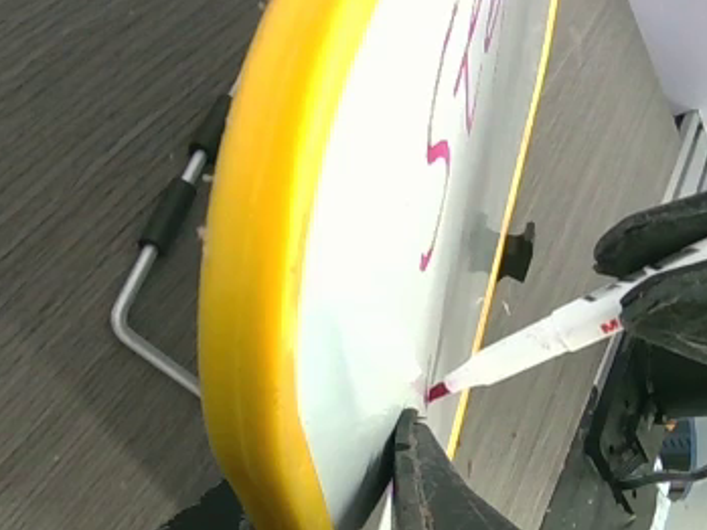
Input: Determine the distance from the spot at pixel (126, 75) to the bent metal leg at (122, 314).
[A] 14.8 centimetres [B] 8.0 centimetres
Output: B
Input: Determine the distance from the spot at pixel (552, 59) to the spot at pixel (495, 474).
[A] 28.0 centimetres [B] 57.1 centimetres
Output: A
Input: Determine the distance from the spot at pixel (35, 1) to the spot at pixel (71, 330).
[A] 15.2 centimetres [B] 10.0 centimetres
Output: B
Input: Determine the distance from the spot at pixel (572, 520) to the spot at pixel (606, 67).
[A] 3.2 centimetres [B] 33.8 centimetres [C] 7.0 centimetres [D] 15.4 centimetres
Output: B
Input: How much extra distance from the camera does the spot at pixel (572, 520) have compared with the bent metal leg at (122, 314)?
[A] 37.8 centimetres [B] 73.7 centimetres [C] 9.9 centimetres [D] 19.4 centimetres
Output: D
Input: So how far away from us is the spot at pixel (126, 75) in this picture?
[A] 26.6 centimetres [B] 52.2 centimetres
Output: A
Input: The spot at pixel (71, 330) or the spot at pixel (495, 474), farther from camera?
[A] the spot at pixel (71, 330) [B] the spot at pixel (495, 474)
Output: B
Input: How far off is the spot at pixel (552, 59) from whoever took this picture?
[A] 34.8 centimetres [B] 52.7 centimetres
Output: B
